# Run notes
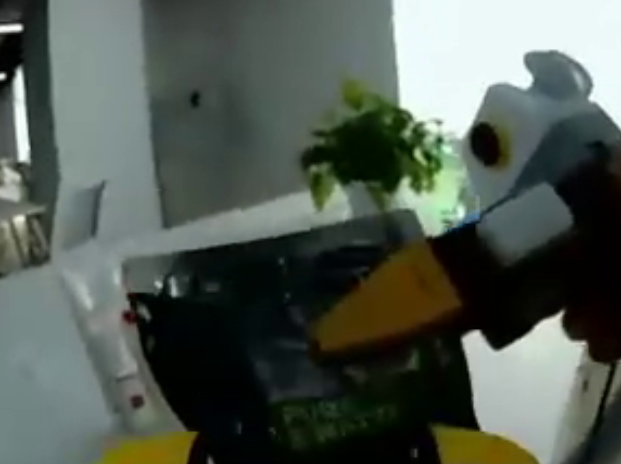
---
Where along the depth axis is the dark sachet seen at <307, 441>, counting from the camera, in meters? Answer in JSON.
{"result_m": 0.11}

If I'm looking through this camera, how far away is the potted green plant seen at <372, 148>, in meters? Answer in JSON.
{"result_m": 1.13}

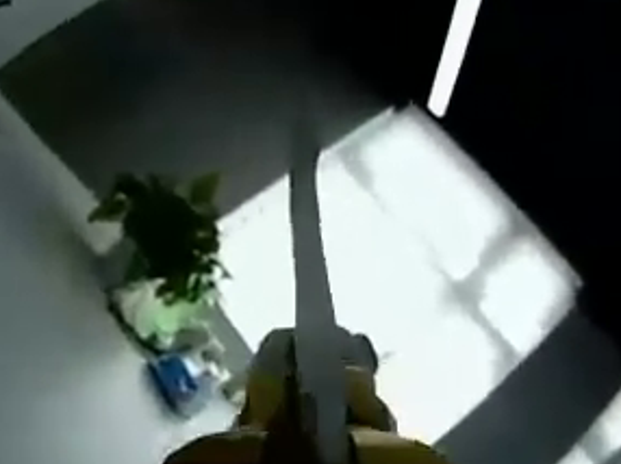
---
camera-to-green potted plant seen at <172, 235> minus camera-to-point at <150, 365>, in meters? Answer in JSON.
{"result_m": 0.20}

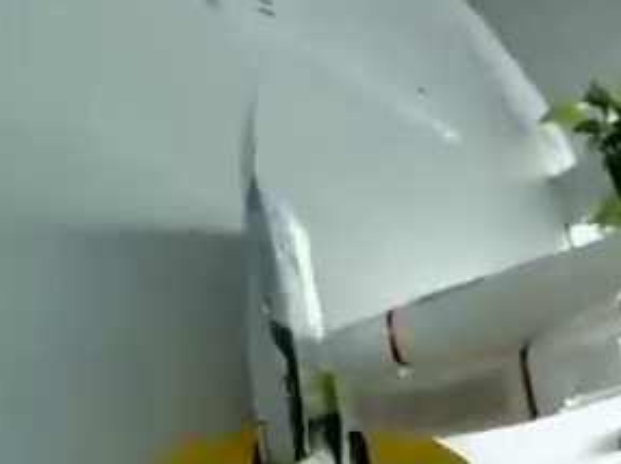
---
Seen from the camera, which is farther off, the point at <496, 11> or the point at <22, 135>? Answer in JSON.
{"result": "point at <496, 11>"}

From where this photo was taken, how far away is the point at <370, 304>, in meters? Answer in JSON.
{"result_m": 0.23}

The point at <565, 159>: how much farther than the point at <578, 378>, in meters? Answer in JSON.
{"result_m": 1.05}

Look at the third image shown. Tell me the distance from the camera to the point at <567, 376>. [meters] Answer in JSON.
{"result_m": 0.13}

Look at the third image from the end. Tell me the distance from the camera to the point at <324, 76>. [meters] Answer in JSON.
{"result_m": 2.80}

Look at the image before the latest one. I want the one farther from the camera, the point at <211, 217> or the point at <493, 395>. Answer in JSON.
{"result": "point at <493, 395>"}

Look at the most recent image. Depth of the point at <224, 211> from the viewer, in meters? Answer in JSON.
{"result_m": 0.18}

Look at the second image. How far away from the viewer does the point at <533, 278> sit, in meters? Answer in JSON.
{"result_m": 2.58}

